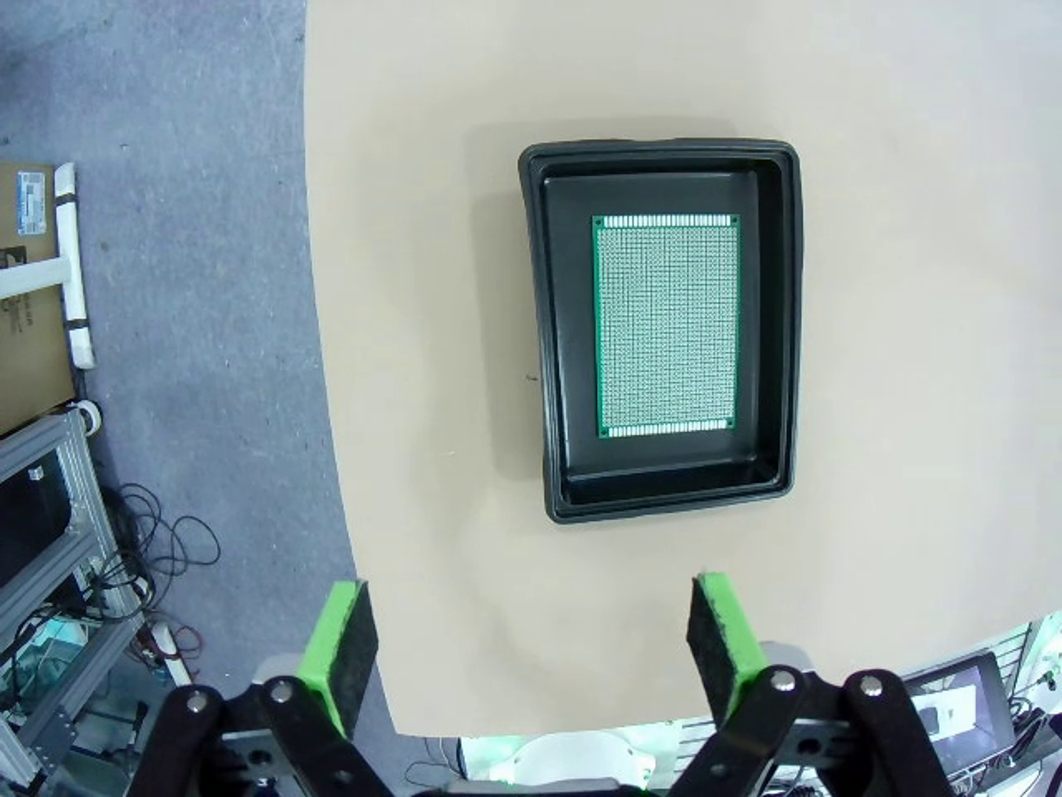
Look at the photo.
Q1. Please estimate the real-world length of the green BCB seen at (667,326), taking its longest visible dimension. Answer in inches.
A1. 4.7 inches

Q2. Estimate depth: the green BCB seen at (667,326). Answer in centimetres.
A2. 31.2 centimetres

